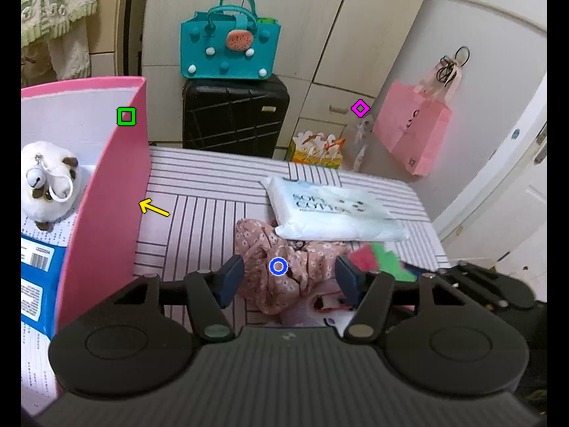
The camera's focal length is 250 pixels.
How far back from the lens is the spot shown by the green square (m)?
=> Estimated at 0.14 m.
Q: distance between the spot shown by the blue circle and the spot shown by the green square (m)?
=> Just about 0.15 m.
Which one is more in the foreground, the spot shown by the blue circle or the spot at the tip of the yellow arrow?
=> The spot shown by the blue circle is closer.
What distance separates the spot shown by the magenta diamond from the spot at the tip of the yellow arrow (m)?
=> Looks like 1.13 m.
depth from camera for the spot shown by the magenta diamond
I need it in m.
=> Roughly 1.10 m.
